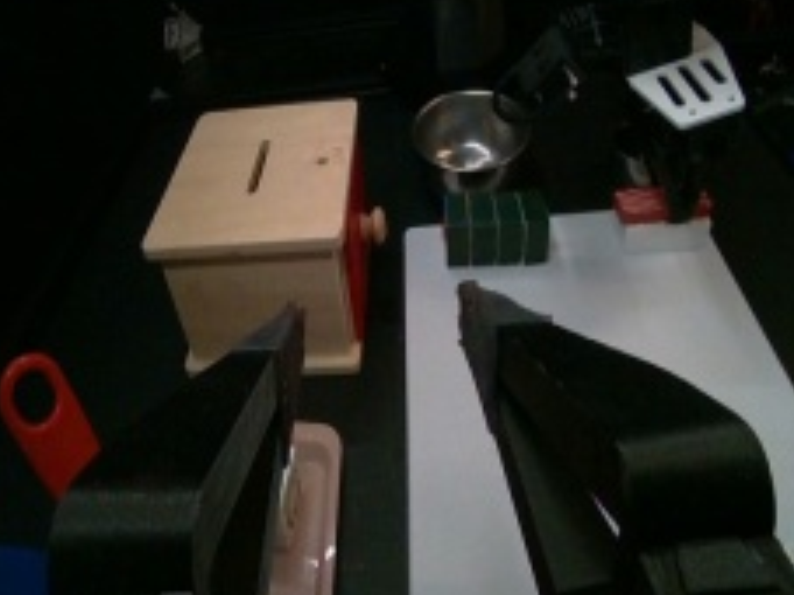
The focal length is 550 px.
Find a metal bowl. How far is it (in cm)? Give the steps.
Pixel: (466, 145)
Opposite edges: (414, 141), (526, 141)
Apparent size = 526 − 414 = 112 px
Physical size ≈ 12.3 cm
Distance from the camera = focal length × physical size ÷ apparent size = 550 × 12.3 ÷ 112 = 60.4 cm
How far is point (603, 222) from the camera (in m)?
0.53
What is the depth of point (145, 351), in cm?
49.7
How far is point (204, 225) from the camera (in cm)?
42.0
